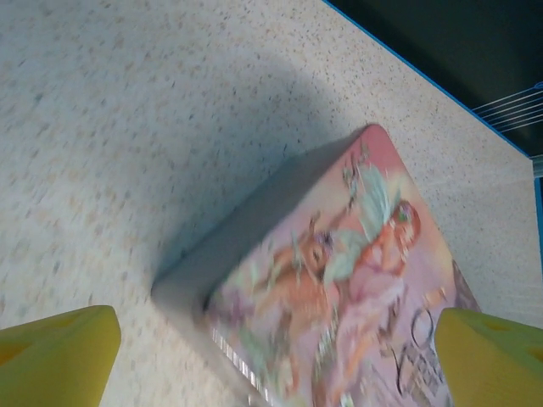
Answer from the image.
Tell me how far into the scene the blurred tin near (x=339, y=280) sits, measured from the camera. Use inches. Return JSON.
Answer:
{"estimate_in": 7.3}
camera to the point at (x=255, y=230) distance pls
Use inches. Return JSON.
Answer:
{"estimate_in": 7.0}
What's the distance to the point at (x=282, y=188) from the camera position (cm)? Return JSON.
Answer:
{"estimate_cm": 22.3}
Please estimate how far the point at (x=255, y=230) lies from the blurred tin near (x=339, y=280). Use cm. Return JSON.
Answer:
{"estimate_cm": 5.5}
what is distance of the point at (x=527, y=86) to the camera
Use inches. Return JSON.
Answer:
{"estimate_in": 19.2}
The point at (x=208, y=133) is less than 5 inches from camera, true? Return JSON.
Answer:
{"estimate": false}
